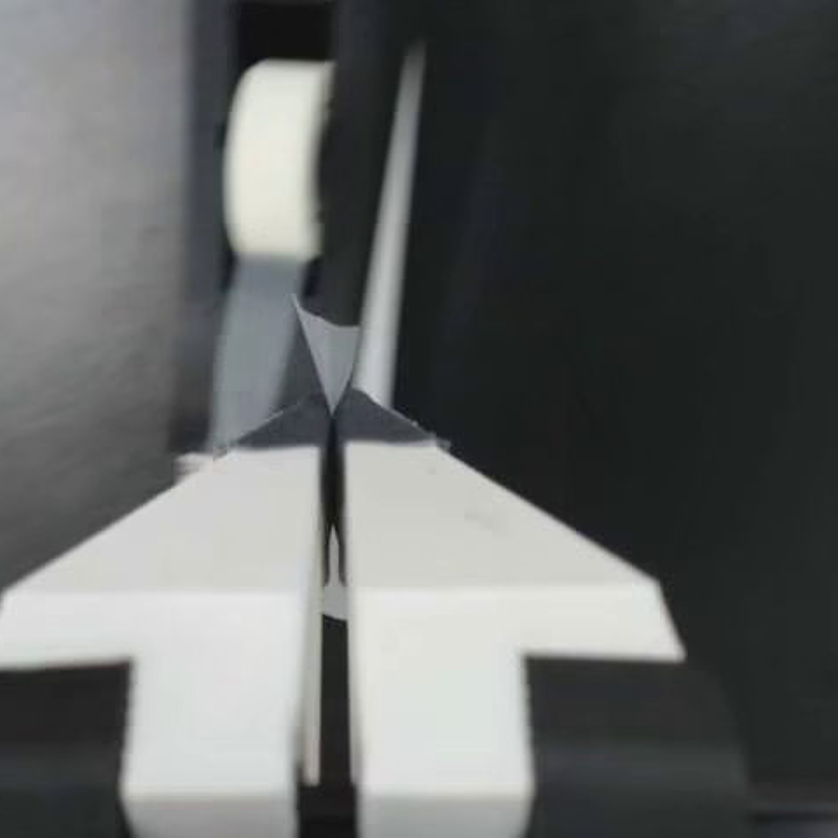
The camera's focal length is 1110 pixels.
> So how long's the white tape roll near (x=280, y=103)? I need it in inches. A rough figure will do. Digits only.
2
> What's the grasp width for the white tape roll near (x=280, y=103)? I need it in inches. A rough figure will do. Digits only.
1
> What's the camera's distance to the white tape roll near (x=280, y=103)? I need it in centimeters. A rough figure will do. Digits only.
28
